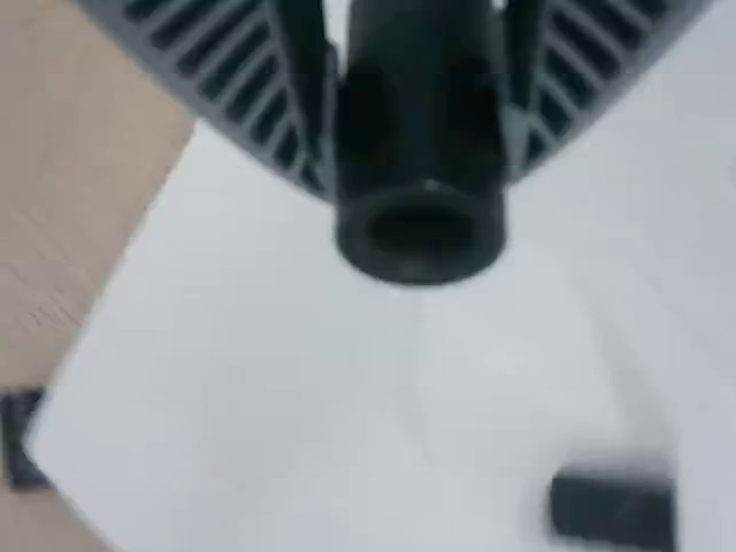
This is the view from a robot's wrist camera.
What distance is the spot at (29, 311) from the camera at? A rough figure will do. 0.23 m
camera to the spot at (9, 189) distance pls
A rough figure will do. 0.22 m
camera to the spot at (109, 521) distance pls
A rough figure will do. 0.23 m
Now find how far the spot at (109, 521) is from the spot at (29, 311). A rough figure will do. 0.10 m
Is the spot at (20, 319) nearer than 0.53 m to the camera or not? yes
